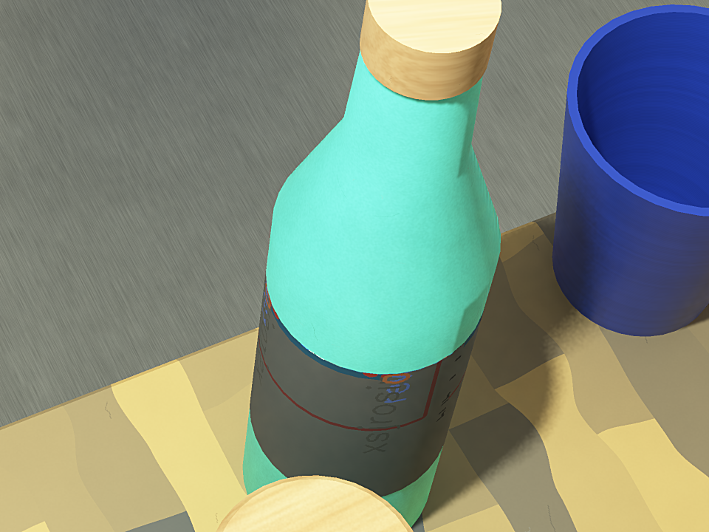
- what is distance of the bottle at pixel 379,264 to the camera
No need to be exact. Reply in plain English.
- Looking through the camera, the bottle at pixel 379,264 is about 506 millimeters away.
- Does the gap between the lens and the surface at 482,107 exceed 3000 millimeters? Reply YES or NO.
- NO.
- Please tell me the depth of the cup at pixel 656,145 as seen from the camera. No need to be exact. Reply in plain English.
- In camera coordinates, the cup at pixel 656,145 has a depth of 694 millimeters.
